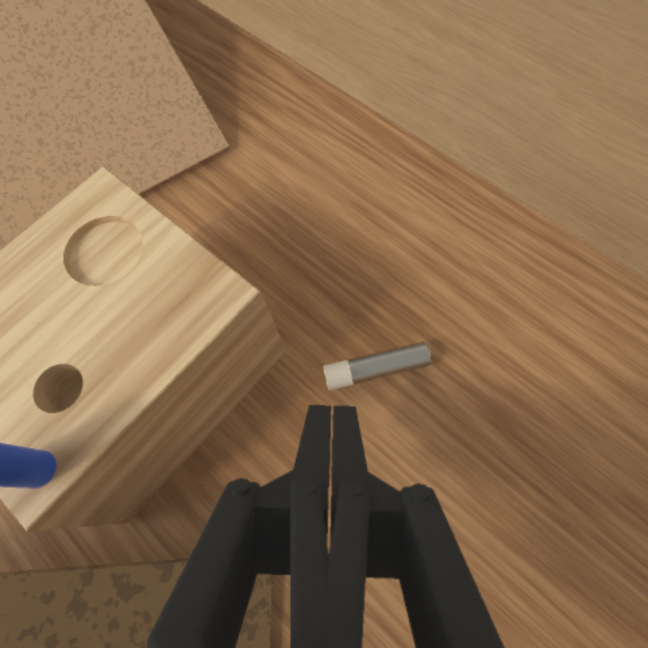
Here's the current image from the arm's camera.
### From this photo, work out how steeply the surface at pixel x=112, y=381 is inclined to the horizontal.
0°

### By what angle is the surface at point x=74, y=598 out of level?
37°

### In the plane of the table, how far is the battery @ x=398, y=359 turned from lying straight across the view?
13°

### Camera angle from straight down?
22°

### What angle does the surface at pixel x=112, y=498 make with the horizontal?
90°

